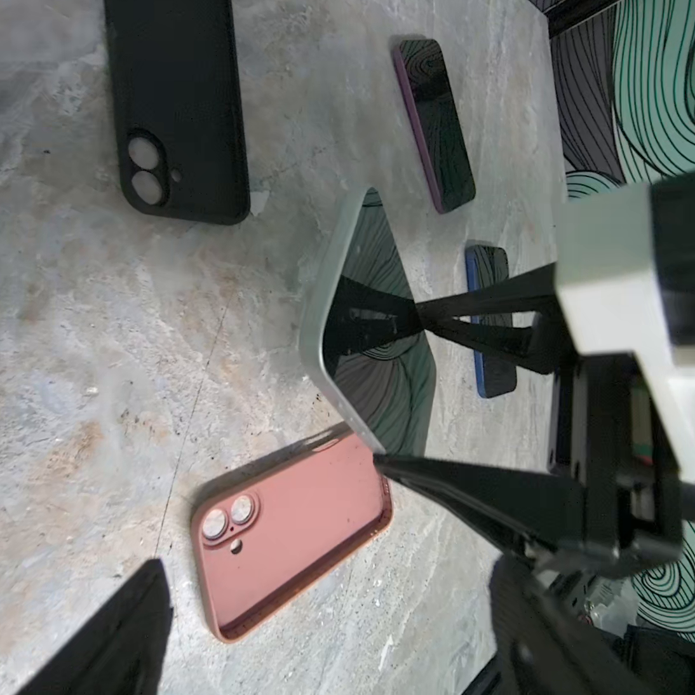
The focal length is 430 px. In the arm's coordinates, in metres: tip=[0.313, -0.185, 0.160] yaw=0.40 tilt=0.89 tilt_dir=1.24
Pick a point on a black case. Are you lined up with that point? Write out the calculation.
Black case: pixel (173, 70)
Where the gripper would land, going straight down: (121, 482)
Offset right in the picture ≈ 0.012 m
Offset up in the picture ≈ 0.211 m
Picture right, in the arm's axes = (cos(yaw), sin(yaw)) = (cos(0.40), sin(0.40)) = (0.921, 0.389)
Picture up, in the arm's axes = (-sin(yaw), cos(yaw)) = (-0.389, 0.921)
Move = offset right × picture right + offset up × picture up = 0.012 × (0.921, 0.389) + 0.211 × (-0.389, 0.921) = (-0.071, 0.199) m
Goal = tip + move = (0.313, -0.185) + (-0.071, 0.199) = (0.242, 0.014) m
Length of the move = √((-0.071)² + 0.199²) = 0.211 m
Lined up (within 0.02 m)? 0.211 ≥ 0.02, so no
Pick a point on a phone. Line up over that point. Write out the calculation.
Phone: pixel (419, 61)
Where the gripper would land, going straight down: (121, 482)
Offset right in the picture ≈ 0.230 m
Offset up in the picture ≈ 0.323 m
Picture right, in the arm's axes = (cos(yaw), sin(yaw)) = (cos(0.40), sin(0.40)) = (0.921, 0.389)
Picture up, in the arm's axes = (-sin(yaw), cos(yaw)) = (-0.389, 0.921)
Move = offset right × picture right + offset up × picture up = 0.230 × (0.921, 0.389) + 0.323 × (-0.389, 0.921) = (0.086, 0.387) m
Goal = tip + move = (0.313, -0.185) + (0.086, 0.387) = (0.399, 0.202) m
Length of the move = √(0.086² + 0.387²) = 0.396 m
Lined up already (within 0.02 m)? 0.396 ≥ 0.02, so no
